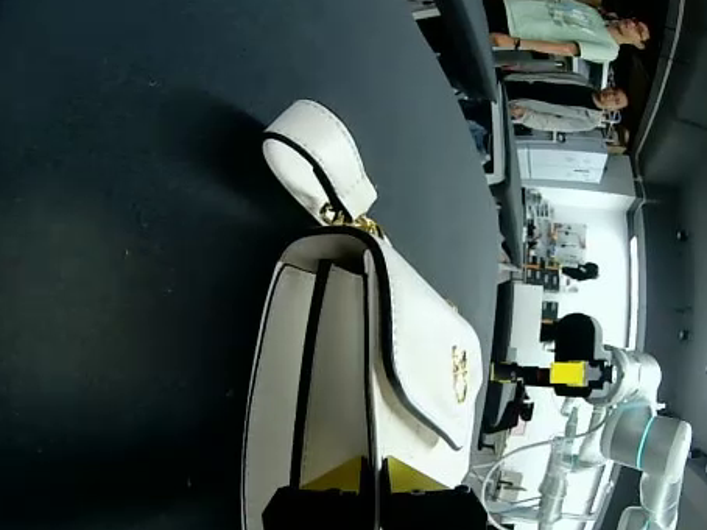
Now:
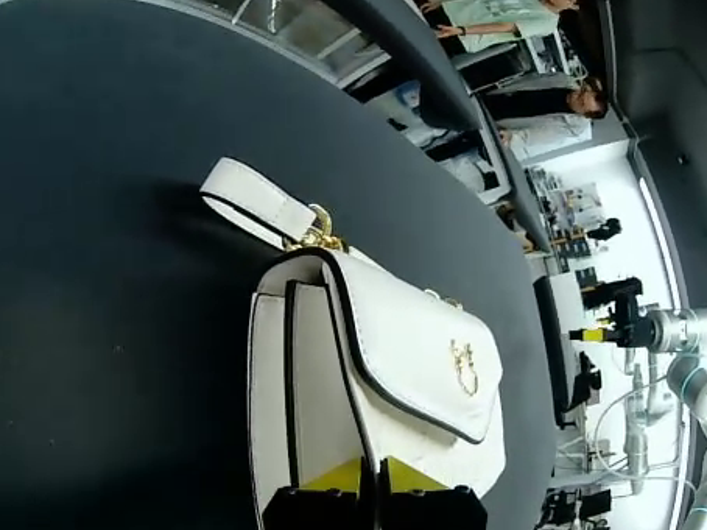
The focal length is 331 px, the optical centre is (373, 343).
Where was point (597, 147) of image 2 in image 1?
[601, 193]
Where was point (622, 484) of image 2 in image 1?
[529, 522]
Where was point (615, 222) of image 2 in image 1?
[594, 267]
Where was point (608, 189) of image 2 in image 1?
[597, 236]
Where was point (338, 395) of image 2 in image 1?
moved
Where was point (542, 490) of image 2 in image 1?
hidden
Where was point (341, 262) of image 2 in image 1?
moved
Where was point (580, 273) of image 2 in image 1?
[543, 304]
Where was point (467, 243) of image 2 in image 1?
[433, 133]
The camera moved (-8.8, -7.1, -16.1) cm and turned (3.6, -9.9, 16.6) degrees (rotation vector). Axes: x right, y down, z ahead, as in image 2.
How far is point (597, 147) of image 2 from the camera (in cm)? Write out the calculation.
Same point in image 1: (601, 193)
Lens distortion: too large to triangulate
Depth: about 382.4 cm
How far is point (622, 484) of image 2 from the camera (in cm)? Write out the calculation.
Same point in image 1: (529, 522)
Lens distortion: too large to triangulate
Depth: about 166.0 cm
